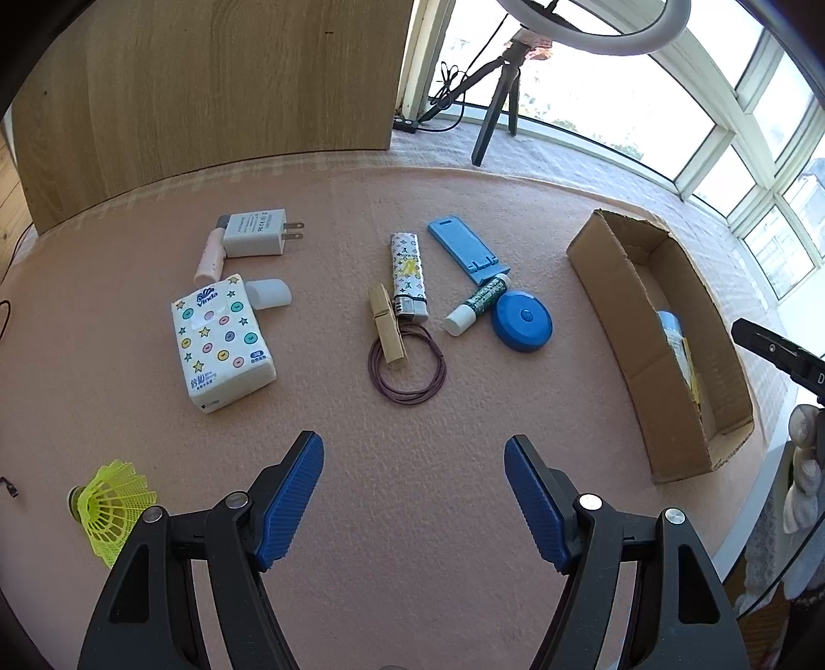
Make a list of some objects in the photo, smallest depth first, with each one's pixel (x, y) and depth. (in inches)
white tissue pack: [225, 357], 6.0 in
wooden clothespin: [383, 314], 8.0 in
white power adapter: [263, 233], 8.1 in
green glue stick: [463, 316], 8.4 in
white patterned lighter: [409, 301], 8.5 in
blue round tape measure: [520, 319], 8.9 in

